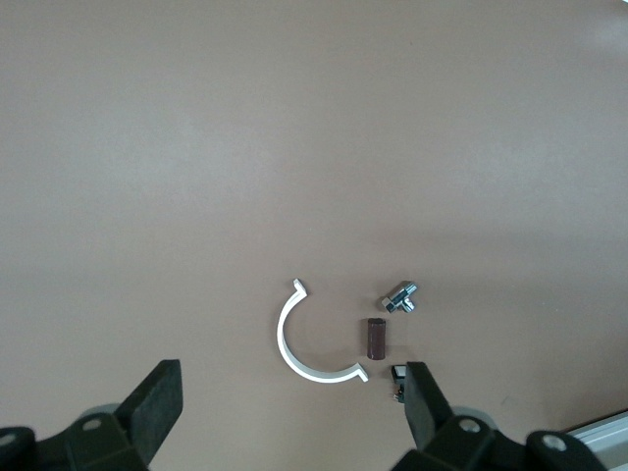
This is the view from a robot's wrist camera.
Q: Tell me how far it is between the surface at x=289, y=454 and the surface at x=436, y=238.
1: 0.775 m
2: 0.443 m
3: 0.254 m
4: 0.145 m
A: 2
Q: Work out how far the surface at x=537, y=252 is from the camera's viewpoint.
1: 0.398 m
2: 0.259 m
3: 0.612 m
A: 3
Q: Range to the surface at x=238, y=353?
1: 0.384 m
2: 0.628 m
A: 2
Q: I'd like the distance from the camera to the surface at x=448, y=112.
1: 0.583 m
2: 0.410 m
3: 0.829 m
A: 1
